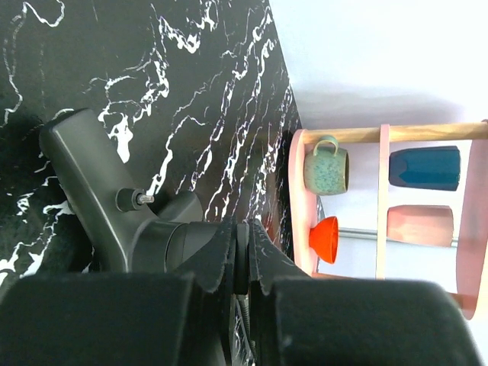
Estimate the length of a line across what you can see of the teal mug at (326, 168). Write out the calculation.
Physical size ≈ 12.3 cm
Edges: (326, 136), (326, 194)
Size in the image = 194 − 136 = 58 px
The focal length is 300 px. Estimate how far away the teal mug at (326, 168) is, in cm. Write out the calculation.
Distance from the camera = focal length × physical size ÷ size in the image = 300 × 12.3 ÷ 58 = 63.6 cm
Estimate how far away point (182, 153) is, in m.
0.302
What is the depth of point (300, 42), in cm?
55.8
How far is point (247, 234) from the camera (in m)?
0.116
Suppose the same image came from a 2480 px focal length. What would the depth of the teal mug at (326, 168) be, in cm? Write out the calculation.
Distance from the camera = focal length × physical size ÷ size in the image = 2480 × 12.3 ÷ 58 = 525.9 cm
